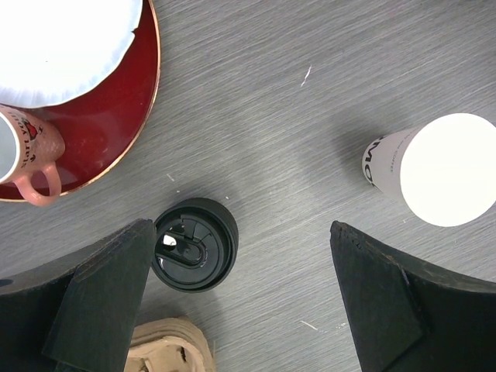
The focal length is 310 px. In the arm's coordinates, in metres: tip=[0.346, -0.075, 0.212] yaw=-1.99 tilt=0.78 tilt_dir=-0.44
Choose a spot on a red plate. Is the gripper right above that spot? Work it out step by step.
Red plate: at (101, 123)
Spot straight below the gripper: (241, 186)
Offset right in the picture ≈ -0.151 m
Offset up in the picture ≈ 0.069 m
Picture right, in the arm's axes = (cos(yaw), sin(yaw)) = (cos(-1.99), sin(-1.99)) = (-0.407, -0.913)
Picture up, in the arm's axes = (-sin(yaw), cos(yaw)) = (0.913, -0.407)
Move = offset right × picture right + offset up × picture up = -0.151 × (-0.407, -0.913) + 0.069 × (0.913, -0.407) = (0.124, 0.110) m
Goal = tip + move = (0.346, -0.075) + (0.124, 0.110) = (0.470, 0.035) m
Length of the move = √(0.124² + 0.110²) = 0.166 m
Lined up (within 0.02 m)? 0.166 ≥ 0.02, so no
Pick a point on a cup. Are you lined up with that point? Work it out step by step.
Cup: at (32, 143)
Spot straight below the gripper: (241, 186)
Offset right in the picture ≈ -0.178 m
Offset up in the picture ≈ 0.046 m
Picture right, in the arm's axes = (cos(yaw), sin(yaw)) = (cos(-1.99), sin(-1.99)) = (-0.407, -0.913)
Picture up, in the arm's axes = (-sin(yaw), cos(yaw)) = (0.913, -0.407)
Move = offset right × picture right + offset up × picture up = -0.178 × (-0.407, -0.913) + 0.046 × (0.913, -0.407) = (0.114, 0.144) m
Goal = tip + move = (0.346, -0.075) + (0.114, 0.144) = (0.460, 0.069) m
Length of the move = √(0.114² + 0.144²) = 0.184 m
Lined up (within 0.02 m)? 0.184 ≥ 0.02, so no
